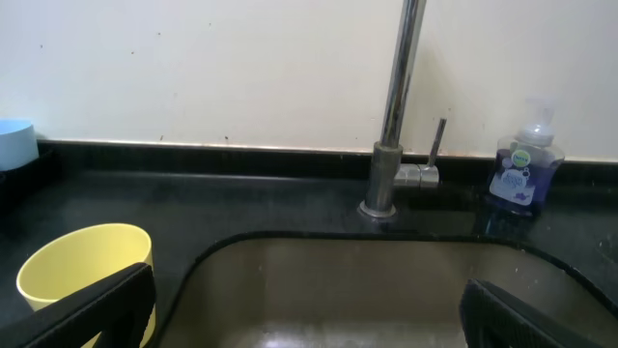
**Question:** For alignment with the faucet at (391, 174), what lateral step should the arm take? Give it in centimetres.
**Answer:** Right: 7.2 cm

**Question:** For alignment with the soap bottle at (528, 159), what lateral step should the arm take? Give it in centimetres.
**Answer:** Right: 22.5 cm

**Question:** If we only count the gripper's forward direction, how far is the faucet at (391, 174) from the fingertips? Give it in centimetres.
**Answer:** 21.6 cm

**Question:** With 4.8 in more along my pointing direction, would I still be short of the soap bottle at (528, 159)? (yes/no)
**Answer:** Yes

